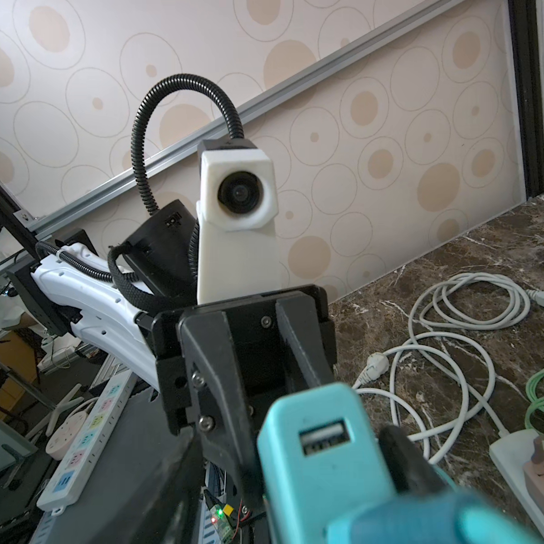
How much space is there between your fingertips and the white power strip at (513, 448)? 35.6 cm
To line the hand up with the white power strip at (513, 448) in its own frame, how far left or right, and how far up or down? right by 24.0 cm, down by 21.9 cm
